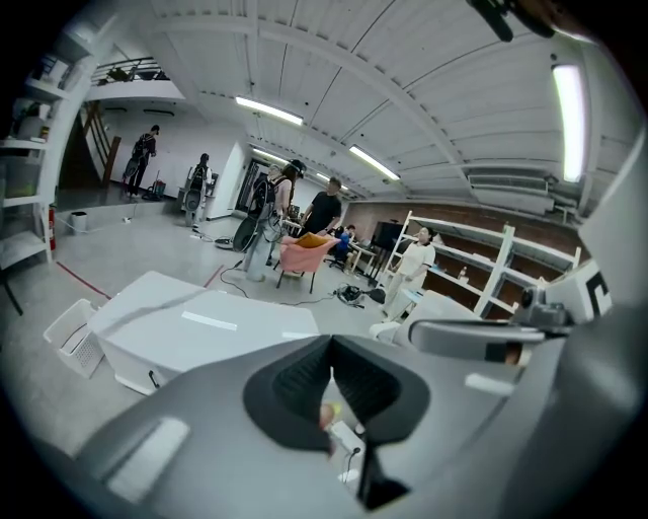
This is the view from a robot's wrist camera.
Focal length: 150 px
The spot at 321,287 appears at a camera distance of 2.5 m.
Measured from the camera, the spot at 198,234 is 2.4 m away.
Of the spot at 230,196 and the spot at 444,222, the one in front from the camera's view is the spot at 444,222.
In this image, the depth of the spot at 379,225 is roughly 4.1 m.
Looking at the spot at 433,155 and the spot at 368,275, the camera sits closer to the spot at 433,155.
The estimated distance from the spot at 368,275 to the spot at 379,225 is 1.5 m.
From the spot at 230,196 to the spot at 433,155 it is 5.8 m.
